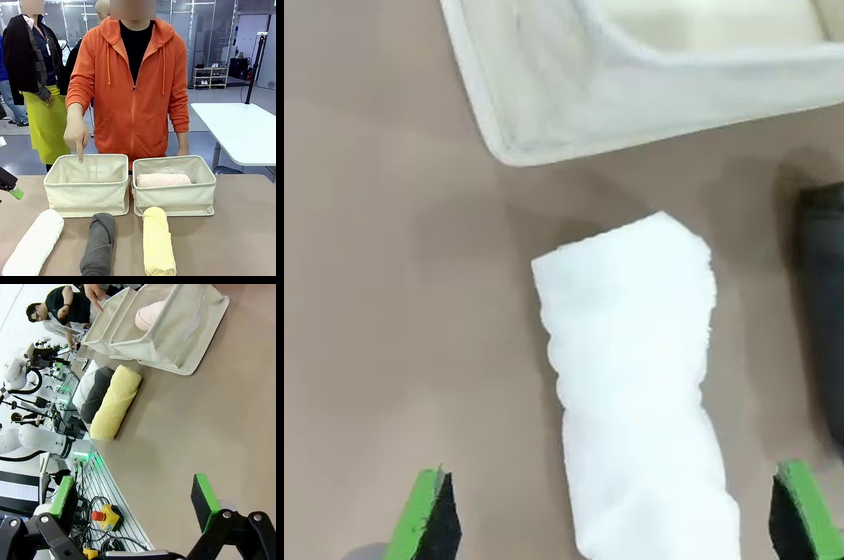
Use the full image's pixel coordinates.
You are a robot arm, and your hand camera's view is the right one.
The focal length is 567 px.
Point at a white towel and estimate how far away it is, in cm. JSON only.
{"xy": [630, 407], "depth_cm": 24.9}
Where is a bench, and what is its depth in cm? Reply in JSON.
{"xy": [309, 330], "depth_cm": 24.6}
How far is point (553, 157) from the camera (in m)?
0.29
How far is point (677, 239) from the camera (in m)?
0.25
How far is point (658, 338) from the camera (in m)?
0.25
